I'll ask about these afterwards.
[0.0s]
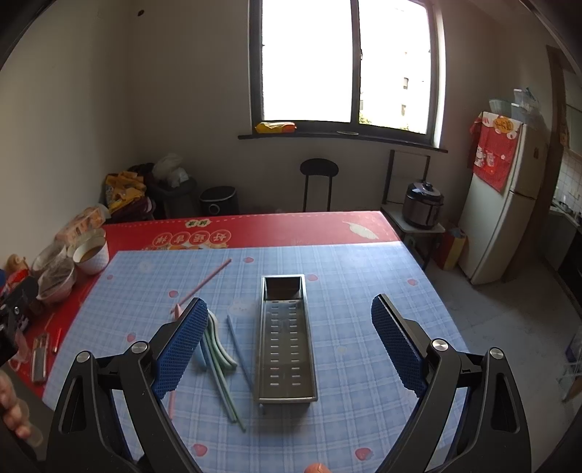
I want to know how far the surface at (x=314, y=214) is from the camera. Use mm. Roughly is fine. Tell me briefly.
It's 818 mm away.
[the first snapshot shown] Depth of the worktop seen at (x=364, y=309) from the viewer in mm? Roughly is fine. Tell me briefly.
About 460 mm.
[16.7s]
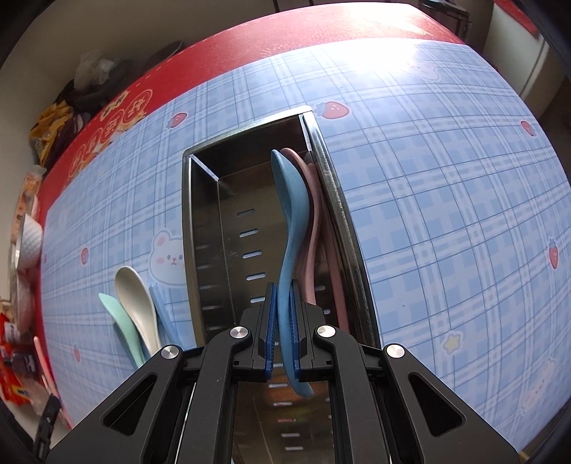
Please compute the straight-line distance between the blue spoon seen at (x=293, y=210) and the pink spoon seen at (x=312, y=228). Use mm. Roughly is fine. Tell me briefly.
15 mm or so.
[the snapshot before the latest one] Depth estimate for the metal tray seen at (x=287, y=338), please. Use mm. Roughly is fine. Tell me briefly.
408 mm.
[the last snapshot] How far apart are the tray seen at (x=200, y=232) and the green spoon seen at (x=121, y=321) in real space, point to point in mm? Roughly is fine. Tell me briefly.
Estimated: 114 mm.
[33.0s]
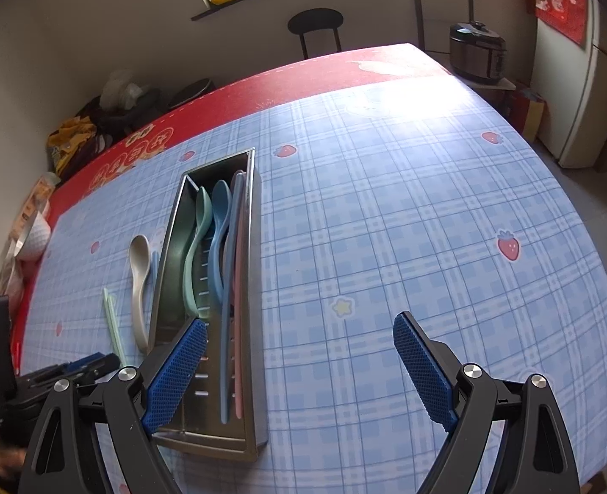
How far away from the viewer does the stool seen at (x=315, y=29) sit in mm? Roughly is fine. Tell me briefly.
Maybe 838 mm.
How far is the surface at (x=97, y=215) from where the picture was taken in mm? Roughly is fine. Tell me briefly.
It's 389 mm away.
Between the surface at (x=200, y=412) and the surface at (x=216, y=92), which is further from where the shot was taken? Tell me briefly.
The surface at (x=216, y=92) is deeper.
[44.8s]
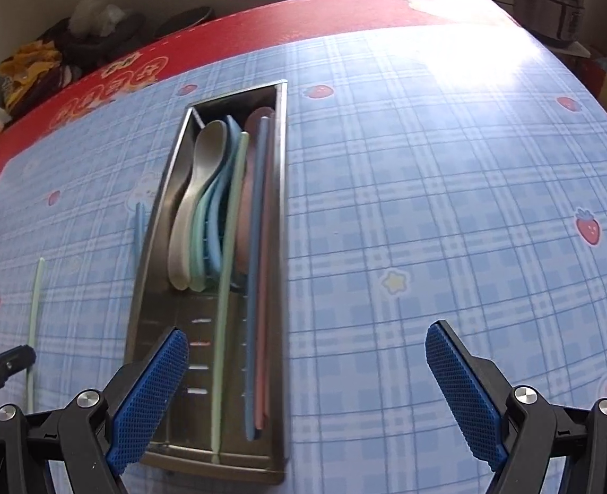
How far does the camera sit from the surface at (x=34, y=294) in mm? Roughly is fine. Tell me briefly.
Roughly 258 mm from the viewpoint.
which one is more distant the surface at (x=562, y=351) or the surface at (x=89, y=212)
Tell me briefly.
Looks like the surface at (x=89, y=212).
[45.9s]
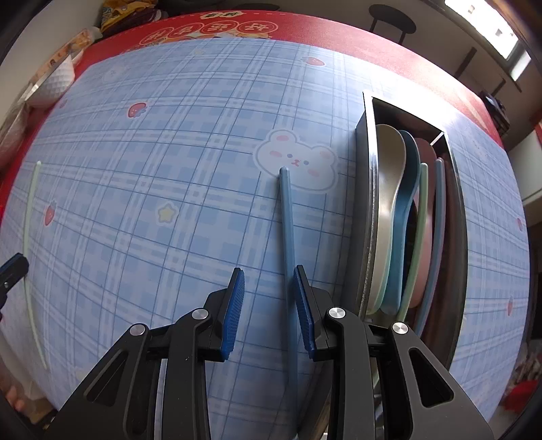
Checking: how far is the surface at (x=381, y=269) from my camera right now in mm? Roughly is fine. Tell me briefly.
Depth: 110 mm.
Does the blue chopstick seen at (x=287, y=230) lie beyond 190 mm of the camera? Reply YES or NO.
NO.
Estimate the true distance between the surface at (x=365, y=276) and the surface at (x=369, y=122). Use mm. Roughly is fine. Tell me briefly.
Straight line: 105 mm.
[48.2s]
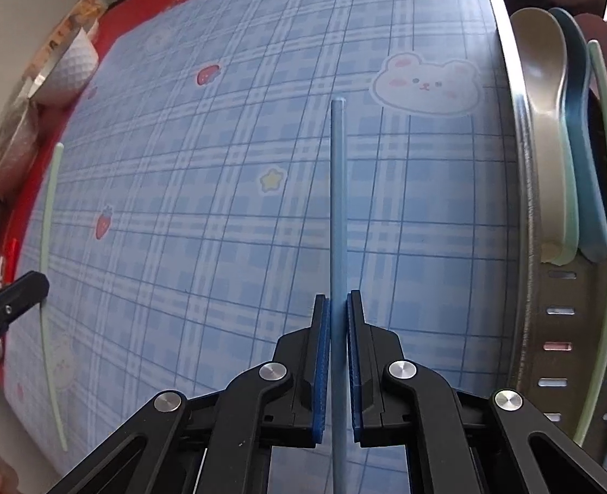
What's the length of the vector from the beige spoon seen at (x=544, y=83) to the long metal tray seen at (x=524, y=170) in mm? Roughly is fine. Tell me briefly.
Looks like 69 mm.
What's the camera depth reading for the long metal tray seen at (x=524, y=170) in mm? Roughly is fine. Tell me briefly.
It's roughly 98 mm from the lens.
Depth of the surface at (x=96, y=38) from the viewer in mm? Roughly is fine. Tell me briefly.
The depth is 491 mm.
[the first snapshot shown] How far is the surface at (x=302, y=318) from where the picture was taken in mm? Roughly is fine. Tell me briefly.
I'd say 448 mm.
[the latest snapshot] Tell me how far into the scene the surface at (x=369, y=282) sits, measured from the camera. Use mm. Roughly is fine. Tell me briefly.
Roughly 152 mm from the viewpoint.
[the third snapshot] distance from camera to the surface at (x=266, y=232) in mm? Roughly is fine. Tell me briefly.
About 253 mm.
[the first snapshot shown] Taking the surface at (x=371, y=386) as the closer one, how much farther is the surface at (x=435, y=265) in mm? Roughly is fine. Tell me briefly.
Looks like 1297 mm.
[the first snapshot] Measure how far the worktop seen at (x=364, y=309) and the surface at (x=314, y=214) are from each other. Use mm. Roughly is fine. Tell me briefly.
Estimated: 441 mm.
